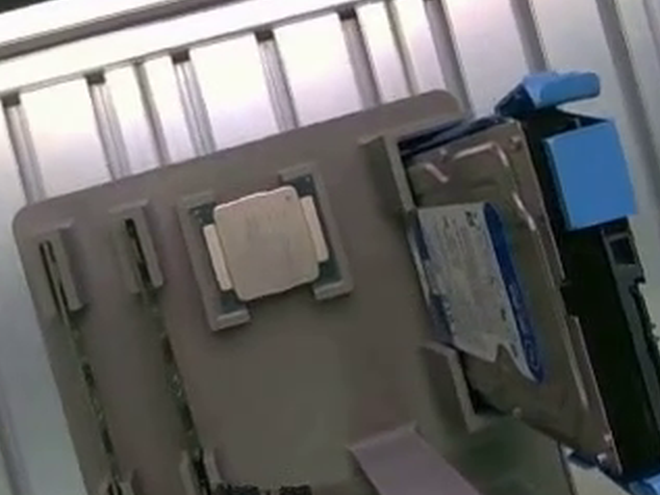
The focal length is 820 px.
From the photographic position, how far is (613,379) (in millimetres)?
234

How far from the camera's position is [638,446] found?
0.235 m

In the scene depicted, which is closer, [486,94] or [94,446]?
[94,446]

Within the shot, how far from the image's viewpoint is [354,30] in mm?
383

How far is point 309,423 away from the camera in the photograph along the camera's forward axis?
370mm

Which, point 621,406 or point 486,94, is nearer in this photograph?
point 621,406

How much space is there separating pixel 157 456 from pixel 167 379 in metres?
0.034

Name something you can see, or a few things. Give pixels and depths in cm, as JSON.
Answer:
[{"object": "blue-bracketed hard drive", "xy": [531, 302], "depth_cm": 25.5}, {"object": "square metal CPU", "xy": [271, 244], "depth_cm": 35.2}, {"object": "holder", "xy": [292, 387], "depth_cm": 36.8}]

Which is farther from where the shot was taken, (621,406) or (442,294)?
(442,294)

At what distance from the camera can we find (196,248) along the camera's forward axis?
13.85 inches

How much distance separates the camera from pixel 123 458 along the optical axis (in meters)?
0.357

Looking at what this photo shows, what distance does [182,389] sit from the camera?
1.175 ft

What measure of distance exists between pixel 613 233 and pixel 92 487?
0.246 meters

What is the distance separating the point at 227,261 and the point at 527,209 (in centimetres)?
14.9

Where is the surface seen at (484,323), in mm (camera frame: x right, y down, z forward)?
(54, 27, 304)

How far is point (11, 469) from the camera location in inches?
14.15

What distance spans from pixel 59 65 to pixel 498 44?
0.667ft

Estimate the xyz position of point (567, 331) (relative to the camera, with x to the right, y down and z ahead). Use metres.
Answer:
(0.065, 0.023, 0.238)
